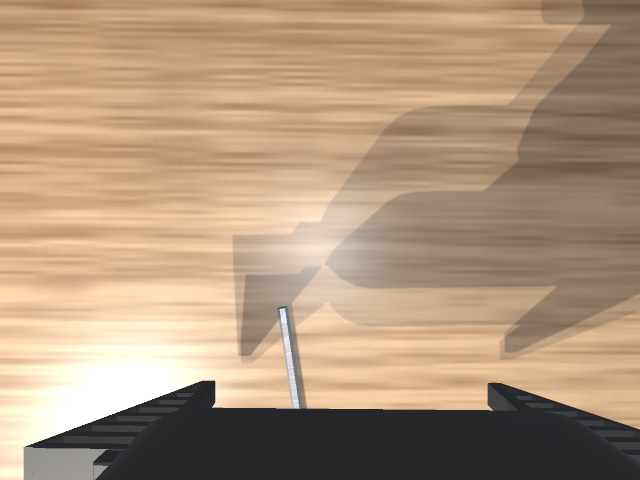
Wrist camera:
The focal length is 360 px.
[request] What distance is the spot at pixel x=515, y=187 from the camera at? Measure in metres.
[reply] ~0.158 m.
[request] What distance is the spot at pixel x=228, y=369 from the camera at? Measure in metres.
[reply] ~0.161 m.
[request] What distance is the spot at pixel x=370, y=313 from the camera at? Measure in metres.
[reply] ~0.160 m.
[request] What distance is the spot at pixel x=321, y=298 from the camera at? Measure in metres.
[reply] ~0.160 m.
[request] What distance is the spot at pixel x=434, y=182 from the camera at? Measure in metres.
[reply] ~0.158 m.
